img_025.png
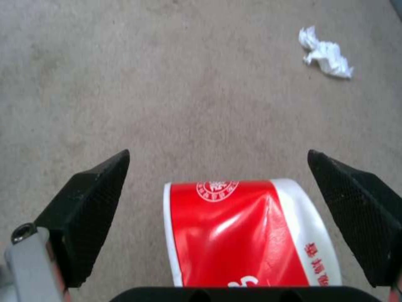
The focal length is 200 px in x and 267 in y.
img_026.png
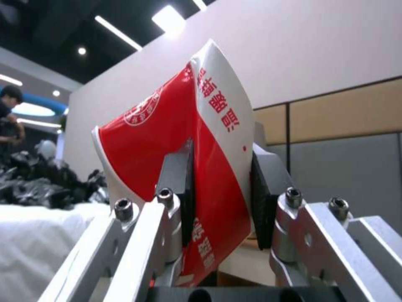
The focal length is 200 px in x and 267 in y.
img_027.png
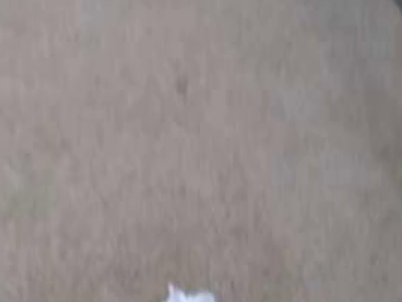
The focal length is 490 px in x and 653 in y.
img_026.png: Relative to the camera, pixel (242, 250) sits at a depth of 46 inches.
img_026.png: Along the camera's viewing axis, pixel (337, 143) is 47 inches out.
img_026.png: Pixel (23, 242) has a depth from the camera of 21 inches.
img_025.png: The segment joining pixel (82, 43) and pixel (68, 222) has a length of 11 inches.
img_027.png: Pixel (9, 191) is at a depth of 11 inches.
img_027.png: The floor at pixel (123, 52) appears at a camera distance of 14 inches.
